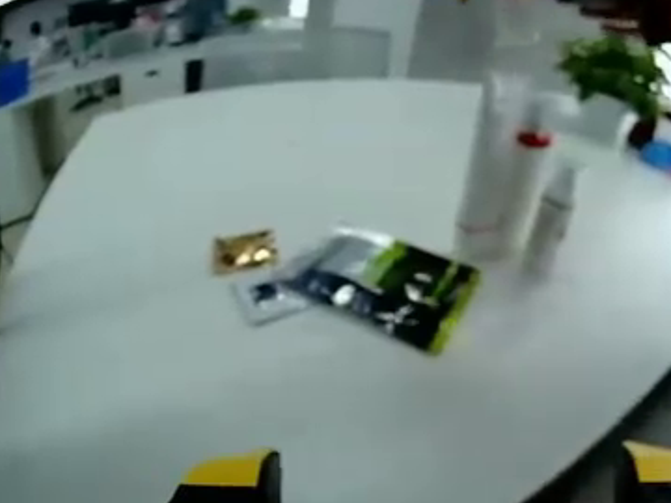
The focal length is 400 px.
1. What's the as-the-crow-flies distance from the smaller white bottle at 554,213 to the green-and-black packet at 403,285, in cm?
15.1
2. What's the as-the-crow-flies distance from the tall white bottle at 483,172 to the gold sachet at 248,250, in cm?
23.2
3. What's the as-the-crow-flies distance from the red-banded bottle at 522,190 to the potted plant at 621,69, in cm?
85.1
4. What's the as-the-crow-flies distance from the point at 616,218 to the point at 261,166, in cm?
52.6
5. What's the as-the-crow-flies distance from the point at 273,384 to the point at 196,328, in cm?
8.5
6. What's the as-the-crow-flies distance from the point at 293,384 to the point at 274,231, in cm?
19.5
